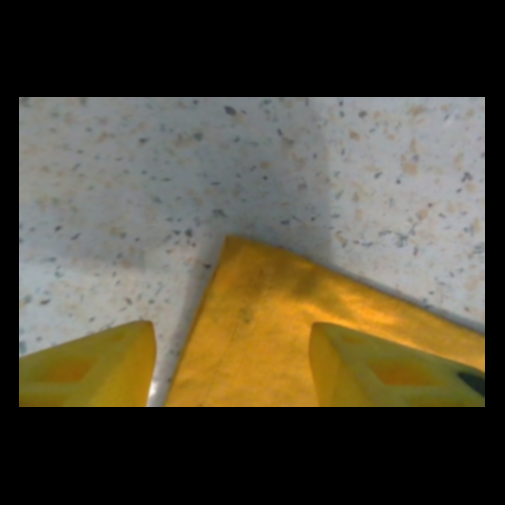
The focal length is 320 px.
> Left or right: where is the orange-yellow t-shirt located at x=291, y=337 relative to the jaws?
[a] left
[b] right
b
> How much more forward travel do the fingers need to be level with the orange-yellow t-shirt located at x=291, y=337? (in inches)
0.6 inches
